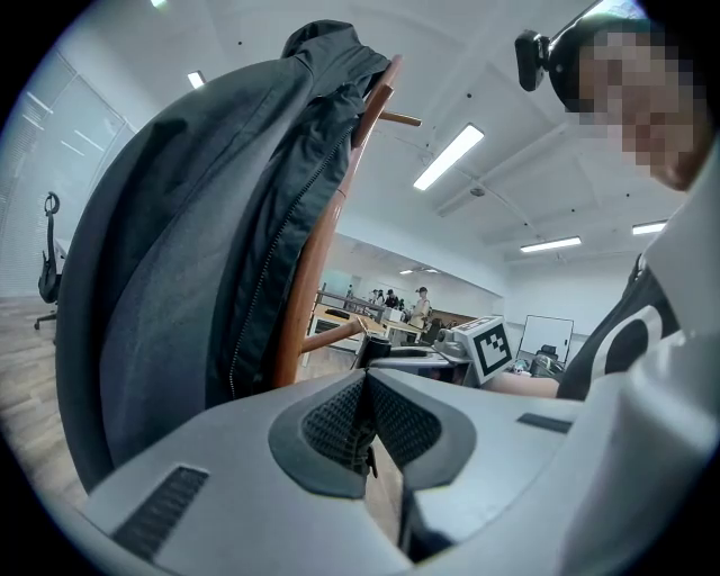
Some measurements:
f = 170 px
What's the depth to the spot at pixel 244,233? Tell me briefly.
Around 14.7 cm.
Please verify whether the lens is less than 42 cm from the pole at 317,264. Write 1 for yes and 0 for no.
1
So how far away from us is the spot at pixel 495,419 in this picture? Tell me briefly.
The camera is 4.0 cm from the spot at pixel 495,419.
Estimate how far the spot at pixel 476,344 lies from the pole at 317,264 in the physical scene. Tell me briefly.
Roughly 21.0 cm.
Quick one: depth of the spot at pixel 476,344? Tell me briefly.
17.2 cm.
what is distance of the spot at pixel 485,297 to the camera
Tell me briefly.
Depth: 428.5 cm.
